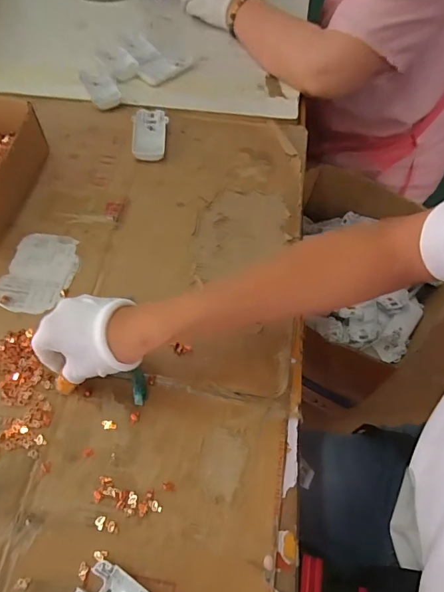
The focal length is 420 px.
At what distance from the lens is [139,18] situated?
0.809 m

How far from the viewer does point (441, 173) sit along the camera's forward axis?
0.907 metres

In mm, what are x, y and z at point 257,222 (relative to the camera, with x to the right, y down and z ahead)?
(45, -87, 572)

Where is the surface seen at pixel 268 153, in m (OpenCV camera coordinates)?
(0.064, -0.189, 0.634)

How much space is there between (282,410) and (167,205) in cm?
31.4

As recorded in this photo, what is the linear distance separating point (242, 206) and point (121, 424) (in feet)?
1.092

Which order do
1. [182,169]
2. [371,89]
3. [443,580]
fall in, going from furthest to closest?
[371,89] > [182,169] > [443,580]

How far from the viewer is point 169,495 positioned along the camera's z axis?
36.2cm

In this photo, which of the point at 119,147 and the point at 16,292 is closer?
the point at 16,292

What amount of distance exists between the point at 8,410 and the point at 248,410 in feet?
0.789

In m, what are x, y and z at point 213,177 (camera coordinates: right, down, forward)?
(-0.013, -0.151, 0.605)

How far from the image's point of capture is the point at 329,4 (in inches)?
33.09

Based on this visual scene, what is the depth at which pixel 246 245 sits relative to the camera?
548 mm

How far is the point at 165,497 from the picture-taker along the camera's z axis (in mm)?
360

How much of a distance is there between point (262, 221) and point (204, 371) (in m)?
0.229

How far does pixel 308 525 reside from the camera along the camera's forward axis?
0.500m

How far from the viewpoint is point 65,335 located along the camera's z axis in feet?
1.212

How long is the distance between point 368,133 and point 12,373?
0.743m

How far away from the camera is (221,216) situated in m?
0.575

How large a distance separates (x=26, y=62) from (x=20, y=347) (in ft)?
1.736

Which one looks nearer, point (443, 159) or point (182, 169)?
point (182, 169)

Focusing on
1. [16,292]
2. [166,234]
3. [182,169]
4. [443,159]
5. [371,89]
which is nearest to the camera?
[16,292]

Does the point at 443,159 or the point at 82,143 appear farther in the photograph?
the point at 443,159
